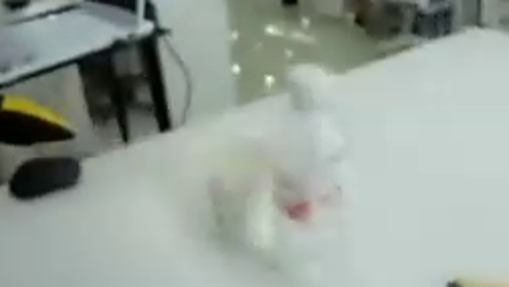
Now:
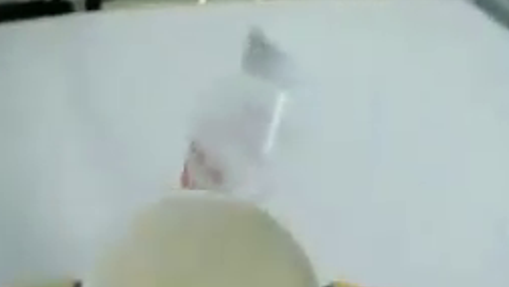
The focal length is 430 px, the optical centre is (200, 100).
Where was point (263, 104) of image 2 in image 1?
[312, 121]
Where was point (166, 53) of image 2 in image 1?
[240, 145]
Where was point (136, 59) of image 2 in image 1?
[217, 155]
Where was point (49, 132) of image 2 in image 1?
[163, 218]
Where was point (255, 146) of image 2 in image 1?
[316, 153]
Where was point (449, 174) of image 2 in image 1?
[499, 163]
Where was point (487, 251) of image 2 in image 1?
out of view
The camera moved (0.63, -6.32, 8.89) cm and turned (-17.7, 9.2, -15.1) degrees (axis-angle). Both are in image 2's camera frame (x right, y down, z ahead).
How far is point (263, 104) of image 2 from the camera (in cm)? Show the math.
In image 1: (312, 121)
Lens distortion: small
Without the rotation = (312, 121) rotated by (17.7, -9.2, 15.1) degrees = (251, 8)
Shift in y = 8 − 104 = -96 px
Pixels from centre = 8 − 100 = -92 px
Depth = (focal length × move down − pixels from centre × move ahead) ÷ shift = (430 × (-6.32) − (-92) × 8.89) ÷ (-96) = (-2717.6 − (-817.88)) ÷ (-96) = -1899.72 ÷ (-96) = 19.8 cm
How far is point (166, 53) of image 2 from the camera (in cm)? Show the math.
In image 1: (240, 145)
Lens distortion: small
Without the rotation = (240, 145) rotated by (17.7, -9.2, 15.1) degrees = (176, 12)
Shift in y = 12 − 53 = -41 px
Pixels from centre = 12 − 100 = -88 px
Depth = (focal length × move down − pixels from centre × move ahead) ÷ shift = (430 × (-6.32) − (-88) × 8.89) ÷ (-41) = (-2717.6 − (-782.32)) ÷ (-41) = -1935.28 ÷ (-41) = 47.2 cm
